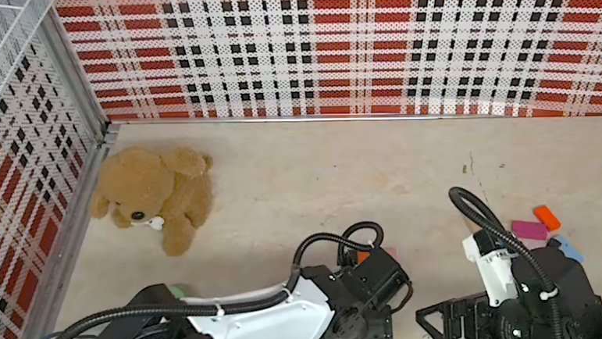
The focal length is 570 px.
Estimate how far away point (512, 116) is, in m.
1.274
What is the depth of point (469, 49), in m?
1.159
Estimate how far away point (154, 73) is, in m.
1.183
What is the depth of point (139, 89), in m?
1.207
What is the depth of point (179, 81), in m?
1.202
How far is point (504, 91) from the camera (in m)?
1.252
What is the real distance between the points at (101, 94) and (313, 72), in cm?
45.4
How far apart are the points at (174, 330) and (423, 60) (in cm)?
83.1
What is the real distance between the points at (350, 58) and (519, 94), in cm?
38.3
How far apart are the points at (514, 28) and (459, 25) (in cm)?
10.9
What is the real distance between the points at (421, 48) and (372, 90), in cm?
15.1
